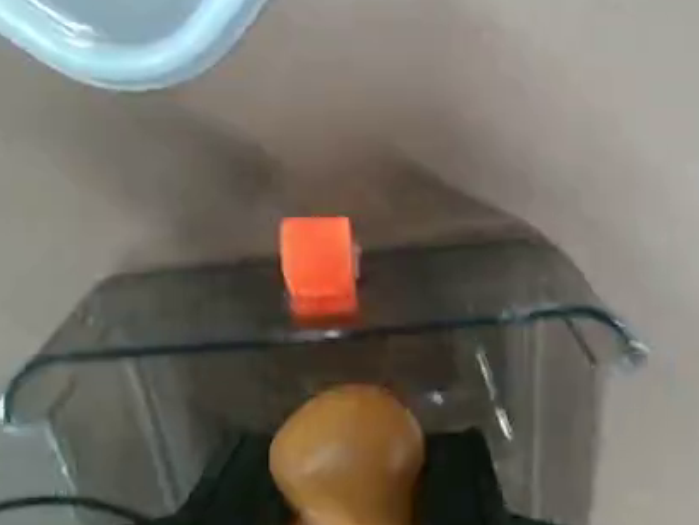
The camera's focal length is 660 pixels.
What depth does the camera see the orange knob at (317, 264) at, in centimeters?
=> 14.1 centimeters.
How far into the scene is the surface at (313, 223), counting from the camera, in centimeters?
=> 13.9 centimeters.
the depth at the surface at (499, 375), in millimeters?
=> 190 millimeters.
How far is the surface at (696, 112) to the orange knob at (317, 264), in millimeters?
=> 100 millimeters.
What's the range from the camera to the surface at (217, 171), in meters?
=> 0.164 meters.
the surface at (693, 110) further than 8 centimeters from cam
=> Yes.
